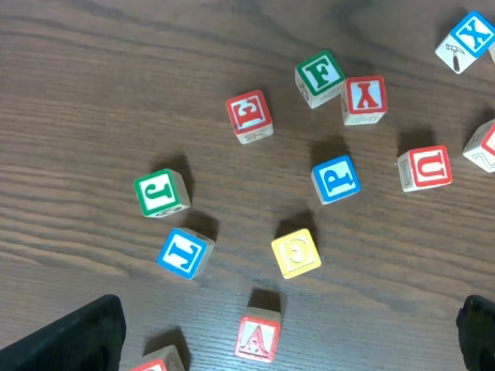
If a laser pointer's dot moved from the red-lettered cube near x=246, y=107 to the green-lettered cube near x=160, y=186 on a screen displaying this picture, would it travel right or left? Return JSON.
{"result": "left"}
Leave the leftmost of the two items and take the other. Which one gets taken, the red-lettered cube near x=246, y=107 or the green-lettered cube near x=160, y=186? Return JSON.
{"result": "the red-lettered cube"}
